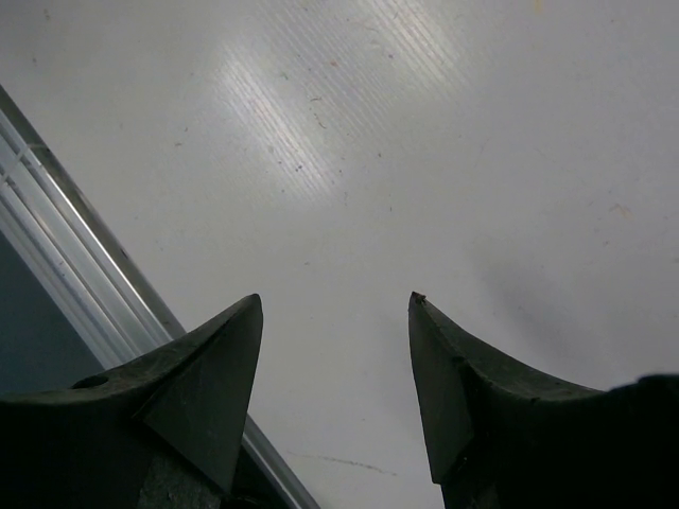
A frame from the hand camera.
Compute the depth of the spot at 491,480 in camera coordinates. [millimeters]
68 mm
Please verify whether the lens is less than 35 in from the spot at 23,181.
Yes
